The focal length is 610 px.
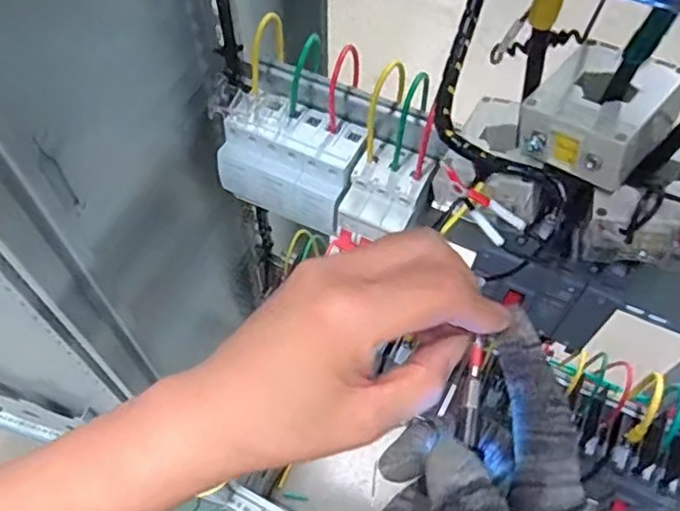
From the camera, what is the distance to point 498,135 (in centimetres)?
40.3

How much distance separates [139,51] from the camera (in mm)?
463

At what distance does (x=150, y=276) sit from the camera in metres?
0.59

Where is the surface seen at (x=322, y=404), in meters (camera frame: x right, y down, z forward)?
(-0.007, 0.056, 0.230)

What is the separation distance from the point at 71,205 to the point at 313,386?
0.945 ft

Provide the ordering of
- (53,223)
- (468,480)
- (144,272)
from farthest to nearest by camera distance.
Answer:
(144,272)
(53,223)
(468,480)

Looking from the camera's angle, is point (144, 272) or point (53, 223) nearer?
point (53, 223)

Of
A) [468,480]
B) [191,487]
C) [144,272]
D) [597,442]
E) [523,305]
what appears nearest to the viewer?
[468,480]

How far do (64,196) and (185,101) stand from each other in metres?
0.15

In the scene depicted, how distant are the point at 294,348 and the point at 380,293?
3.9cm

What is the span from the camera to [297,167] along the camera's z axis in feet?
1.57

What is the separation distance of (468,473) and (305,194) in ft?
0.98

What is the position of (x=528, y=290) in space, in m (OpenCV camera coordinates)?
(0.134, 0.025, 0.441)

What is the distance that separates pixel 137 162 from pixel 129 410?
29.1cm

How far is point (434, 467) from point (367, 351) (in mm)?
53

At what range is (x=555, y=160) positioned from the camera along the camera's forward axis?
1.160 feet

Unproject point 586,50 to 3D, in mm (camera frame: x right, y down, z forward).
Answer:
(141, -117, 357)

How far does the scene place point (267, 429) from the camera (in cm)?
23.6

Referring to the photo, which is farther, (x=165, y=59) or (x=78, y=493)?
(x=165, y=59)

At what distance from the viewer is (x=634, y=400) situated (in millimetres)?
654

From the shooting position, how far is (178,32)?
1.608 feet

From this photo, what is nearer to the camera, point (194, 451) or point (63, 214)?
point (194, 451)

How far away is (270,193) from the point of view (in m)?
0.50
